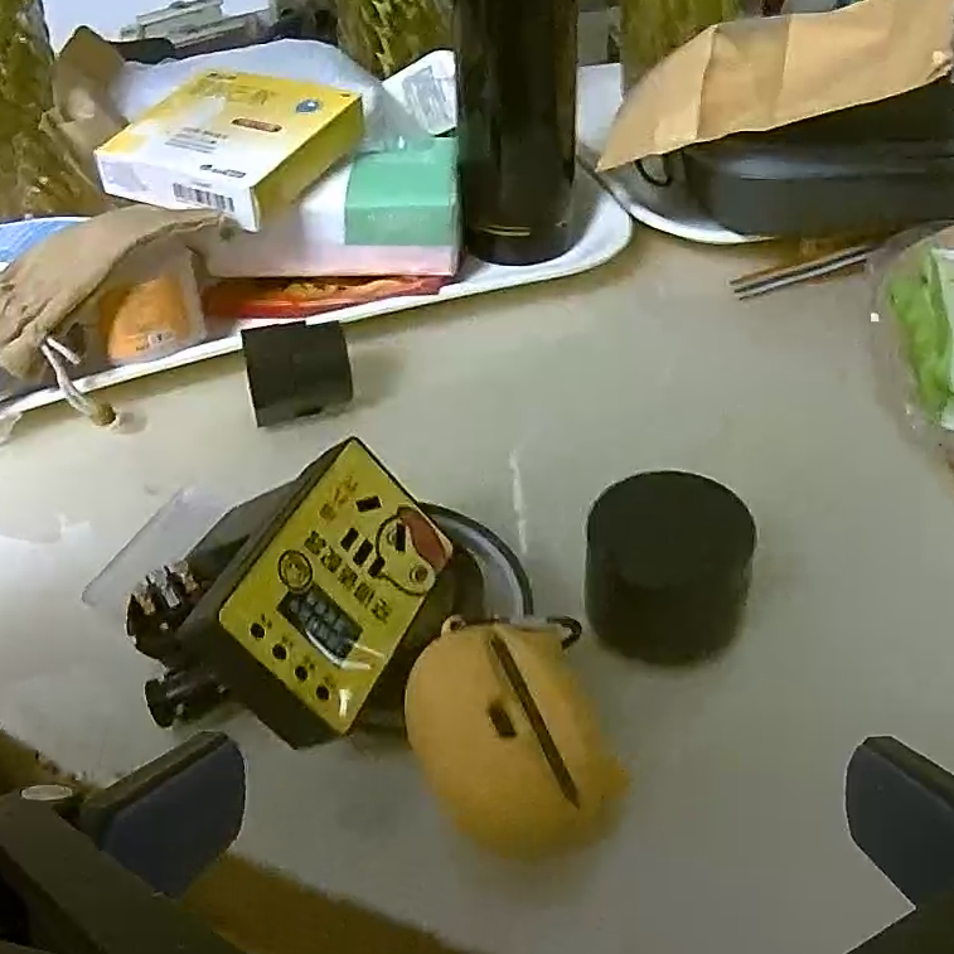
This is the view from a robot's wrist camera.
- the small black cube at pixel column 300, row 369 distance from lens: 40 cm
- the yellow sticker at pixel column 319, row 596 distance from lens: 27 cm
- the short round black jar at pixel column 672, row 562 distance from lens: 30 cm
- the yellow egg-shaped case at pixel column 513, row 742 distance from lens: 25 cm
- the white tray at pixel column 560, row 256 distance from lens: 51 cm
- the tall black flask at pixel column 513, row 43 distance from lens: 43 cm
